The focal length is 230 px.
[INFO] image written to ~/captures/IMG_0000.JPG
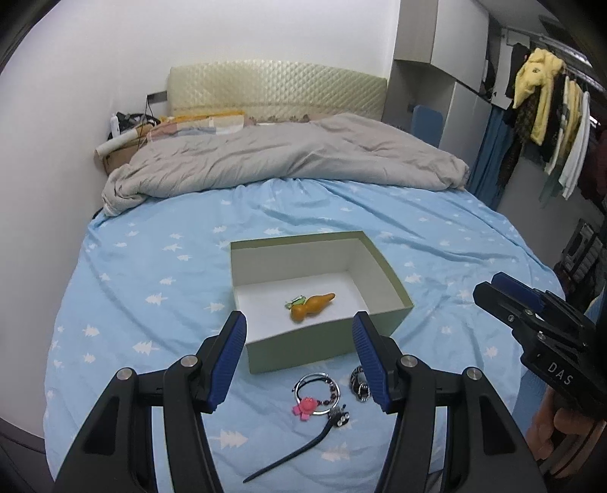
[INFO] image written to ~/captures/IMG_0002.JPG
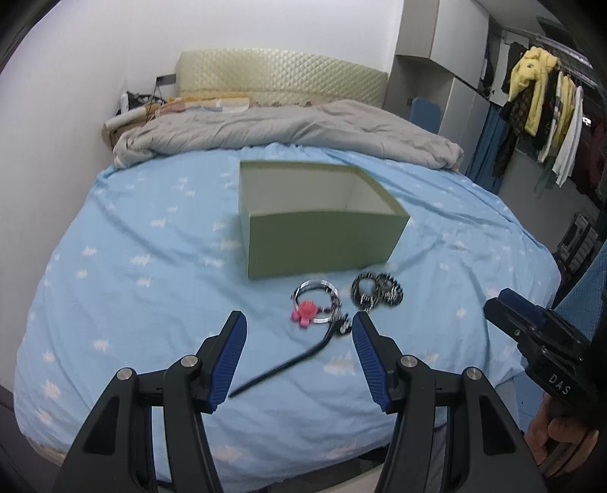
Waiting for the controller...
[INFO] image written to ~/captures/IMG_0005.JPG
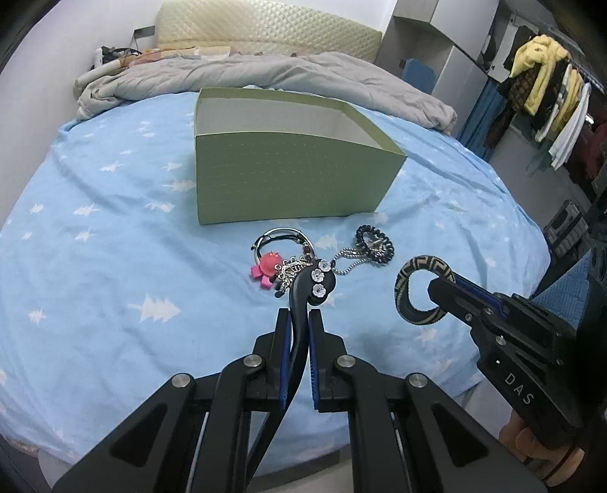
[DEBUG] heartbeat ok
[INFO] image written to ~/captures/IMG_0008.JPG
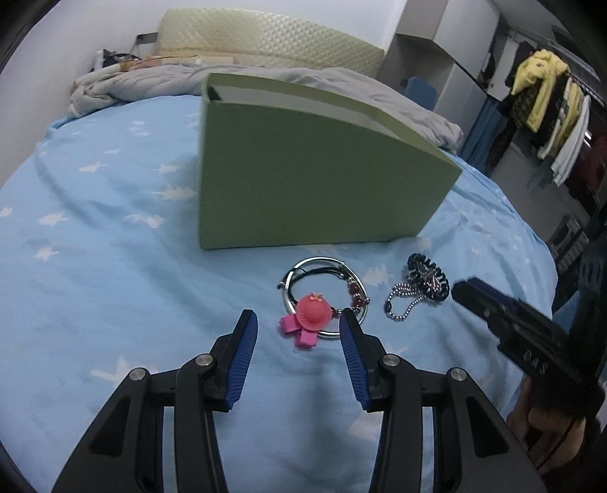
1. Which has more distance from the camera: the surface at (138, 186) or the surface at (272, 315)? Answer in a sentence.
In terms of distance to the camera, between the surface at (272, 315) and the surface at (138, 186) the larger belongs to the surface at (138, 186).
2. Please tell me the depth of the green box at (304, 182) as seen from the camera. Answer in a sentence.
Measured from the camera, the green box at (304, 182) is 6.0 in away.
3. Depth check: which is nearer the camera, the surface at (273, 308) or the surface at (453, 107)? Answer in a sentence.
Checking the surface at (273, 308) against the surface at (453, 107), the one with less depth is the surface at (273, 308).
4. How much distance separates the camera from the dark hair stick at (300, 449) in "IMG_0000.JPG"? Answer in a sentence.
Seen from the camera, the dark hair stick at (300, 449) in "IMG_0000.JPG" lies at a depth of 8.9 in.
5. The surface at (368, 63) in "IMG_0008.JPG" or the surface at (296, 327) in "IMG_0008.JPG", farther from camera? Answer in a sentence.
Of the surface at (368, 63) in "IMG_0008.JPG" and the surface at (296, 327) in "IMG_0008.JPG", the one with the larger depth is the surface at (368, 63) in "IMG_0008.JPG".
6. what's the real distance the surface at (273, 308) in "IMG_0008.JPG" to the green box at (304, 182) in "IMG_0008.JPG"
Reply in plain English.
Straight-line distance, the surface at (273, 308) in "IMG_0008.JPG" to the green box at (304, 182) in "IMG_0008.JPG": 3.4 in.
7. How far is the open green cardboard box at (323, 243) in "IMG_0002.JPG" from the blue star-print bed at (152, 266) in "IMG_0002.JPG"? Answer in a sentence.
The distance separating the open green cardboard box at (323, 243) in "IMG_0002.JPG" and the blue star-print bed at (152, 266) in "IMG_0002.JPG" is roughly 10.5 in.
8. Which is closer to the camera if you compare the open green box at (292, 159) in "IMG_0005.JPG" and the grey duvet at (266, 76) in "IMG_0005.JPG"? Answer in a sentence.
In the comparison between the open green box at (292, 159) in "IMG_0005.JPG" and the grey duvet at (266, 76) in "IMG_0005.JPG", the closer to the camera is the open green box.
